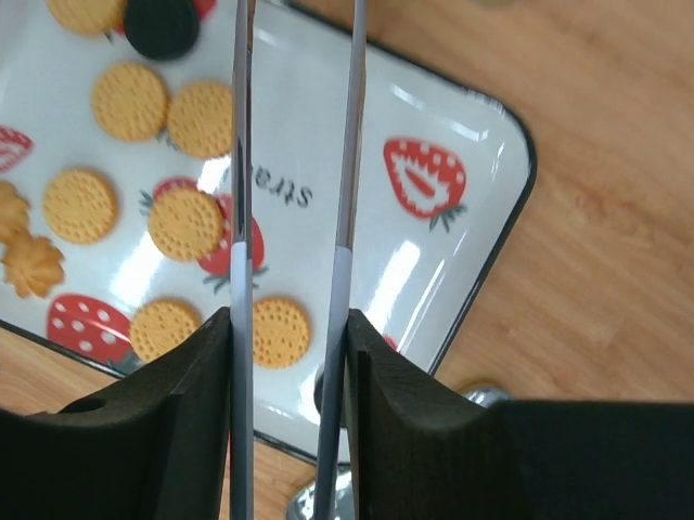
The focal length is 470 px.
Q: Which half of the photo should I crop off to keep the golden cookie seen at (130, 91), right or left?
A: right
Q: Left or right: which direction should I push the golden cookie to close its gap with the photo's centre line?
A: right
